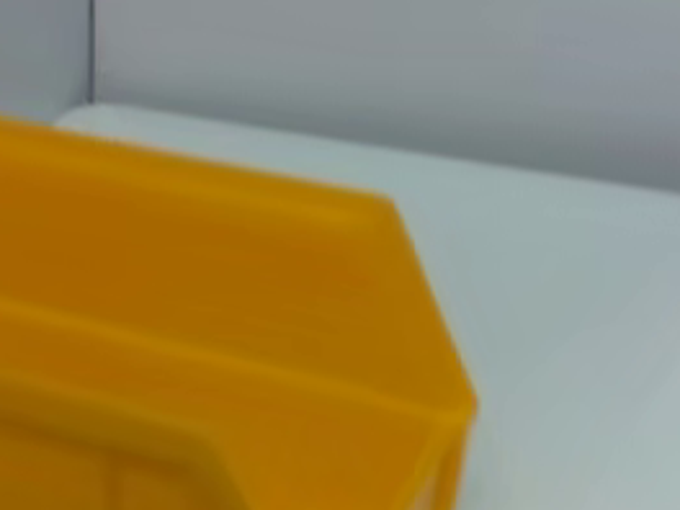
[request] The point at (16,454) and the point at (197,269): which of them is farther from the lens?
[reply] The point at (197,269)
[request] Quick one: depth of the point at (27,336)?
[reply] 51.0 cm
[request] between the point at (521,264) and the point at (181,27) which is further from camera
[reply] The point at (181,27)
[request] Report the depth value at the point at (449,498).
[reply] 47.7 cm
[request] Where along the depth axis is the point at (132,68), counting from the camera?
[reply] 86.7 cm
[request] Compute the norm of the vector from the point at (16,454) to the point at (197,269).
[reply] 12.6 cm
